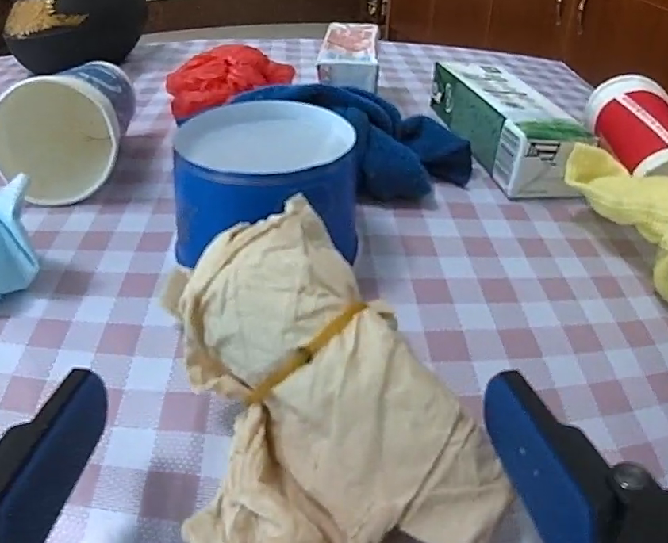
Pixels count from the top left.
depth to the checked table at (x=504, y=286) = 191 millimetres
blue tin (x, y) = (x=266, y=182)
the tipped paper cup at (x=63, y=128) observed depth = 200 millimetres
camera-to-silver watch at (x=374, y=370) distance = No silver watch in this image
